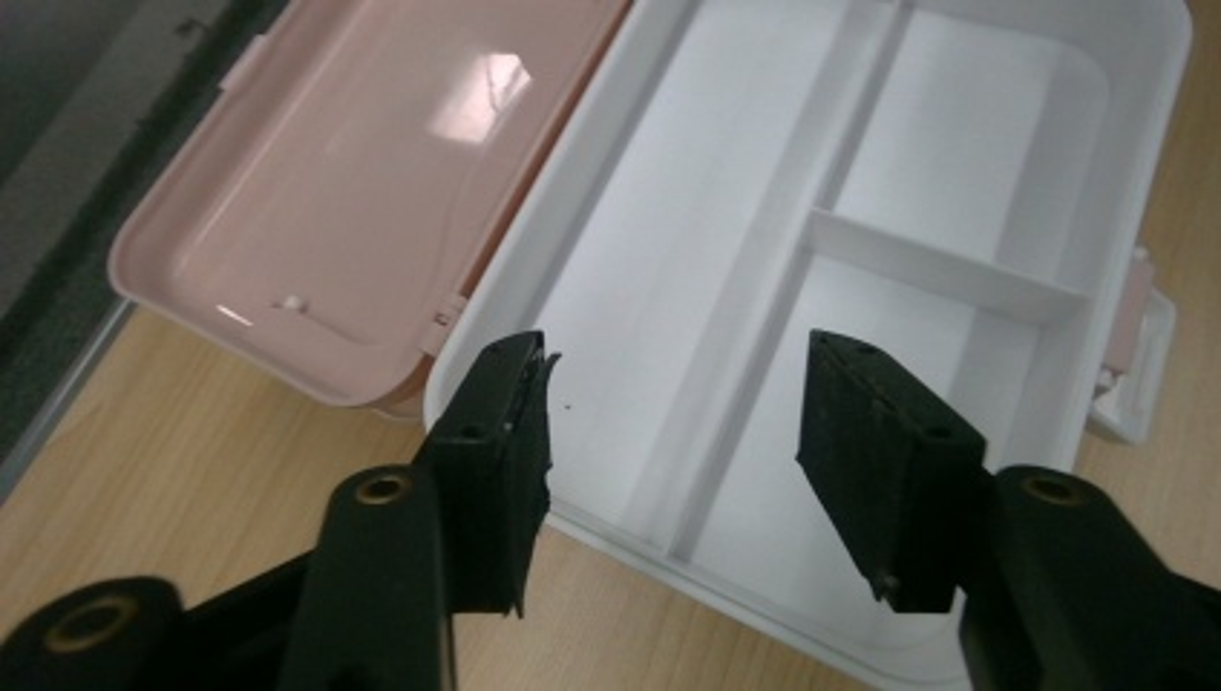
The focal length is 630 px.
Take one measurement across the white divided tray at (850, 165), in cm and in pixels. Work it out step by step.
Actual size ≈ 15.9 cm
Edge pixels: (574, 120), (1095, 377)
Size in pixels = √((1095 − 574)² + (377 − 120)²) = 581 px
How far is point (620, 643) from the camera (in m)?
0.264
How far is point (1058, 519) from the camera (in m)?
0.062
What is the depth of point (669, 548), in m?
0.174
